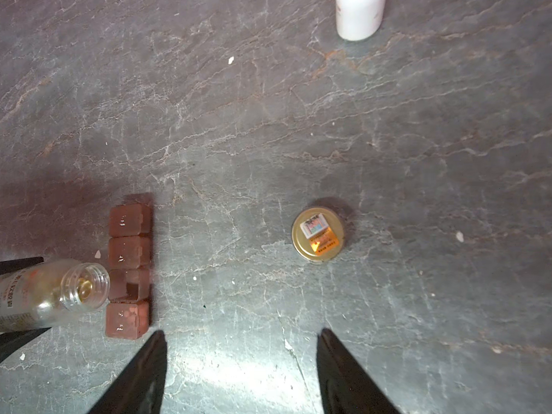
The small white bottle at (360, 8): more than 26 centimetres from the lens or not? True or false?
False.
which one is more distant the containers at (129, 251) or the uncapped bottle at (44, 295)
The containers.
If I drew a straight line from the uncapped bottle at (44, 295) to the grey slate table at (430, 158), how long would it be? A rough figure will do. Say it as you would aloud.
Thirty centimetres.
